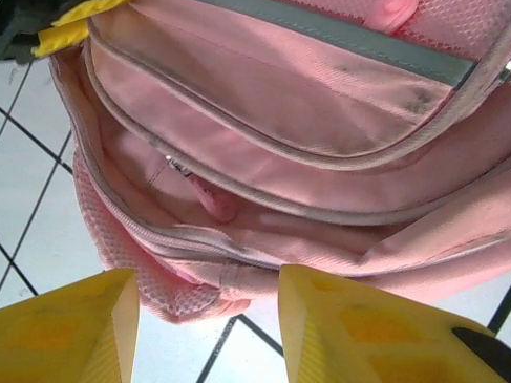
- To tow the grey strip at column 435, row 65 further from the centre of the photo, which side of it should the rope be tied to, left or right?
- right
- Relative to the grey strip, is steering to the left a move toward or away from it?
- away from
